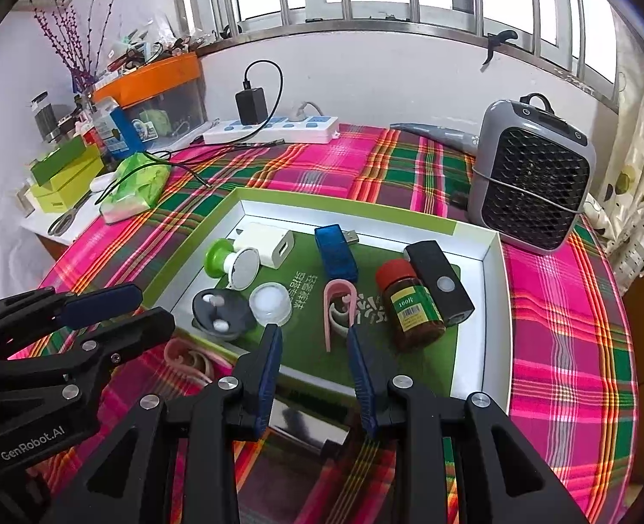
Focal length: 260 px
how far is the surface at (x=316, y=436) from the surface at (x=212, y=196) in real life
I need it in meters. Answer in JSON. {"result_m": 0.28}
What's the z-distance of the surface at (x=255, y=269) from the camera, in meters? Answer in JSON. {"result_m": 0.20}
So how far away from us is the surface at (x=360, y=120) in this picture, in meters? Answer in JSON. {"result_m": 0.53}
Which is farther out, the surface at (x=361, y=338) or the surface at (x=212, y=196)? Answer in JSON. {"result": "surface at (x=212, y=196)"}
